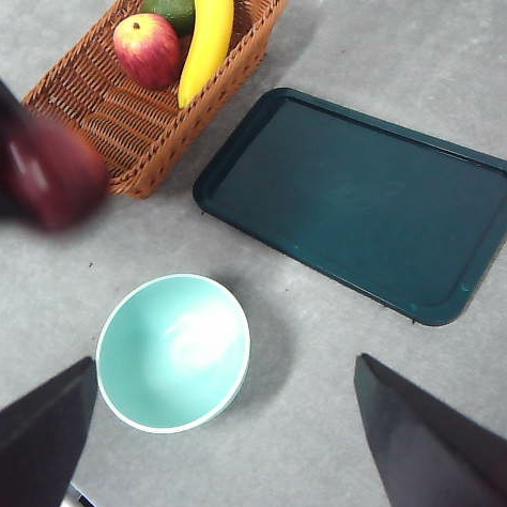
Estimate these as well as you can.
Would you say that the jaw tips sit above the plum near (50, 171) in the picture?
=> No.
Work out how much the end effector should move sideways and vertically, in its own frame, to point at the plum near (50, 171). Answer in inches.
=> The sideways and vertical offset from the gripper's axis to the plum near (50, 171) is 3.2 inches to the left and 1.1 inches up.
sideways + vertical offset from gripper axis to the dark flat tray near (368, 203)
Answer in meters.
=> Go 0.127 meters to the right and 0.041 meters down.
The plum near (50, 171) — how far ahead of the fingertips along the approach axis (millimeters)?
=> 119 millimeters along the approach axis.
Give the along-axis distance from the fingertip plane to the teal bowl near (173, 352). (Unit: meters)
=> Close to 0.250 meters.
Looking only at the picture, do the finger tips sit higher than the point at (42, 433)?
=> Yes.
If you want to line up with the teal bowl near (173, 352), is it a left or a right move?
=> The teal bowl near (173, 352)? left.
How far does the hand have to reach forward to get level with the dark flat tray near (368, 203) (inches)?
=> 12.3 inches or so.
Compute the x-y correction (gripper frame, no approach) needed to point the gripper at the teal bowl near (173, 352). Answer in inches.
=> To center the teal bowl near (173, 352) on the tool axis, the gripper moves 1.8 inches to the left and 6.1 inches down.
